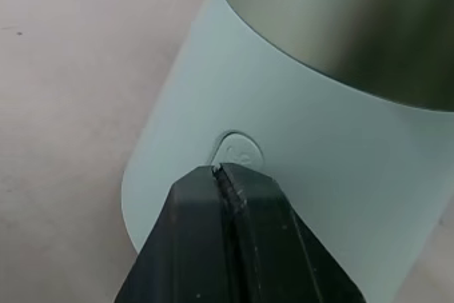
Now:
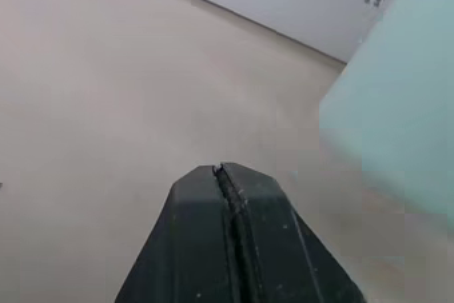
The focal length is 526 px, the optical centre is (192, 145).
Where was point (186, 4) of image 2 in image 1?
out of view
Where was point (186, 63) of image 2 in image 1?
out of view
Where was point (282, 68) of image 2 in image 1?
out of view
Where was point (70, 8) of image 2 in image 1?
out of view
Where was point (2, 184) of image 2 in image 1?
out of view
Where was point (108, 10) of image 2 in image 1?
out of view
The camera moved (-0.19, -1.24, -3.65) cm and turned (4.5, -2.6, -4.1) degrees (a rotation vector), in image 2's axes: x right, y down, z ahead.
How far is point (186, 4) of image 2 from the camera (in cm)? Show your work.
Match in image 1: out of view, so can't triangulate
Depth ≈ 39.3 cm
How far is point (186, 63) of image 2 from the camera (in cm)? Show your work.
Match in image 1: out of view, so can't triangulate
Depth ≈ 31.4 cm
